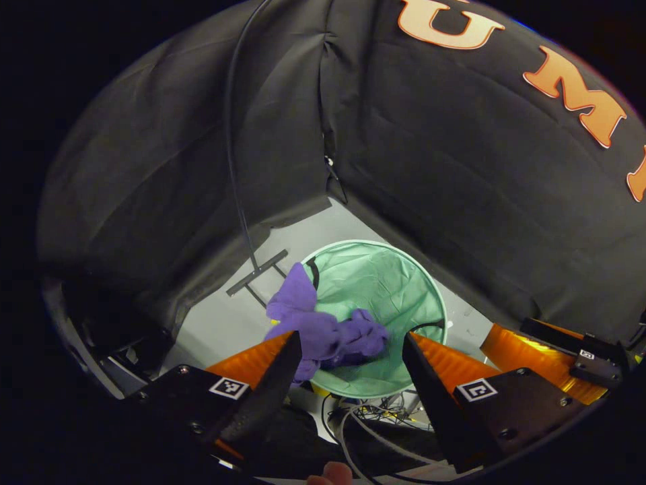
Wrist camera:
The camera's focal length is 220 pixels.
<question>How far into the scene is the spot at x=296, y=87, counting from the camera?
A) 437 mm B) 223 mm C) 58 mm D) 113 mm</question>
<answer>A) 437 mm</answer>
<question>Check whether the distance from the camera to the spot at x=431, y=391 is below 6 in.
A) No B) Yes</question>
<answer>B) Yes</answer>
